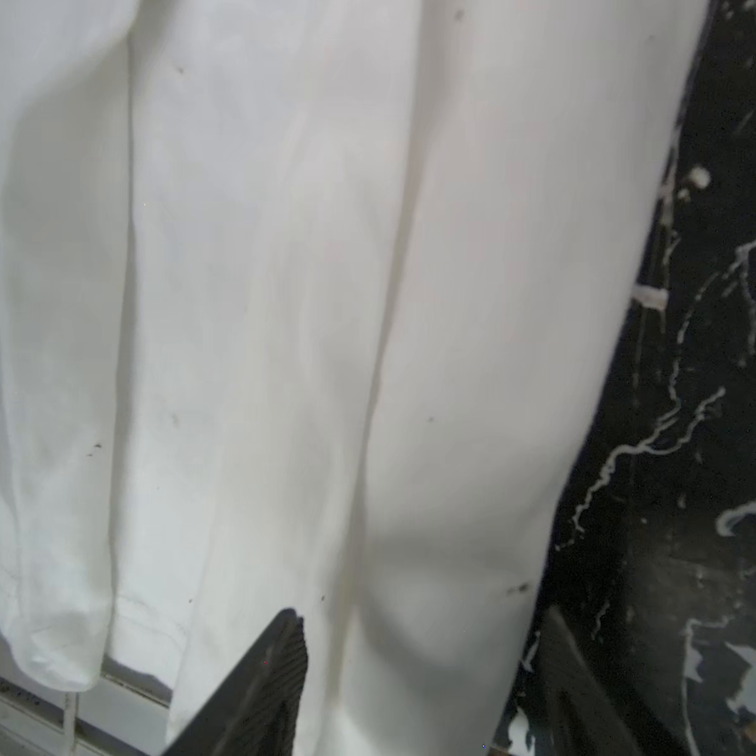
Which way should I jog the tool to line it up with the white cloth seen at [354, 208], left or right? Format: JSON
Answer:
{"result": "left"}
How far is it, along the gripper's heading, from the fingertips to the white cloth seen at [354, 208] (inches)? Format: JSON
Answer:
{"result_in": 1.7}
